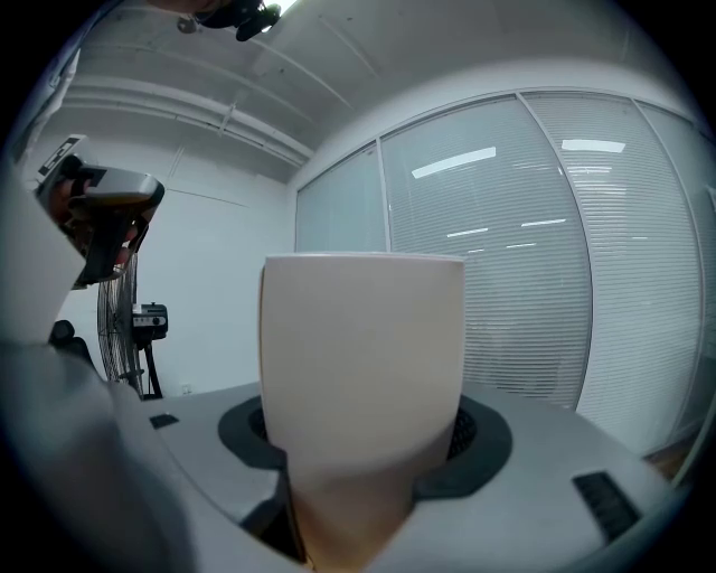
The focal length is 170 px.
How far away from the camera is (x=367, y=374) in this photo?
0.061 metres

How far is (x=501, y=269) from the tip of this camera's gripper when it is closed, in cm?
93.4

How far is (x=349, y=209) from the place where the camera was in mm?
1318

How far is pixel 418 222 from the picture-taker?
96.6cm

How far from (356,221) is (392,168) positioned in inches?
18.84

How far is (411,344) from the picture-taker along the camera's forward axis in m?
0.062

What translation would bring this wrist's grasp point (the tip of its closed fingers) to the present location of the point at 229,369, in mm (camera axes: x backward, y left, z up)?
(-1167, 1218, -732)

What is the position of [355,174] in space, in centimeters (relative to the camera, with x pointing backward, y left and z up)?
(-129.0, 3.7, 96.7)

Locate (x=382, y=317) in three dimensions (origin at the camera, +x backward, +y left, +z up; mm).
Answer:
(-61, -8, -11)

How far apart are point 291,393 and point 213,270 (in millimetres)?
1822

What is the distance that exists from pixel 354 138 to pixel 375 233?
41.23 inches

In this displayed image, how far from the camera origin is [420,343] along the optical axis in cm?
6.2

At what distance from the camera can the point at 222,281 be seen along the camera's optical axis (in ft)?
4.396

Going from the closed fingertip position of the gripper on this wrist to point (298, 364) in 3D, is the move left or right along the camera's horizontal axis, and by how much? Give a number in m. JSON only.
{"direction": "left", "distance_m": 0.017}

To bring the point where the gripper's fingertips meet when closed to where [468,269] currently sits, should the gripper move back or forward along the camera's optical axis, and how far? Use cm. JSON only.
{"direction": "forward", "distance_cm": 69.1}

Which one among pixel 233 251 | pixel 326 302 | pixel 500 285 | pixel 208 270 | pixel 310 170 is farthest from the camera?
pixel 310 170

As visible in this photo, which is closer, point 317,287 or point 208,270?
point 317,287

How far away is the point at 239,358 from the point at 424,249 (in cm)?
184.7

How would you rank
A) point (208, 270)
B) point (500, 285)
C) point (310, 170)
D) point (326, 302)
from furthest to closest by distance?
point (310, 170) → point (208, 270) → point (500, 285) → point (326, 302)

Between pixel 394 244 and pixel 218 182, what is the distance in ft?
6.323

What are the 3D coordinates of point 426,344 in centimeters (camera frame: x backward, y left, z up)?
(-6.2, -2.6, -2.2)

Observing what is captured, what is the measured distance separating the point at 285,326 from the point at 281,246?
2.055m

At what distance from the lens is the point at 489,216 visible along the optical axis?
720 millimetres

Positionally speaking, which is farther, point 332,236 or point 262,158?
point 262,158

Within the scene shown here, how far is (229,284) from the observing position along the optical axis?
139.5 centimetres

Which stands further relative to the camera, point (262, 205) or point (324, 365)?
point (262, 205)

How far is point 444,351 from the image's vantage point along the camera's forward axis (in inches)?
2.44
